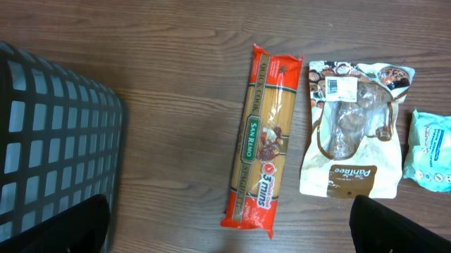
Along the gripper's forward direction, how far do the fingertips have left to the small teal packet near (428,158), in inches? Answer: ~8.9 in.
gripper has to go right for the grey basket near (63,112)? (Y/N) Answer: N.
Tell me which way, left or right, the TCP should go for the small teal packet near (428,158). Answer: Right.
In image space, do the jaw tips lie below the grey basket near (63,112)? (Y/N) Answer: Y.
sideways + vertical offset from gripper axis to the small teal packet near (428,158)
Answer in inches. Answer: Right by 12.4 in and down by 5.0 in.
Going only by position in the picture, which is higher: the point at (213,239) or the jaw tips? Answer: The jaw tips.
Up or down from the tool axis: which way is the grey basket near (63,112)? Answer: Down.
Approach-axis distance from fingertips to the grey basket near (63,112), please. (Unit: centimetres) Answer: ~15.7 cm.
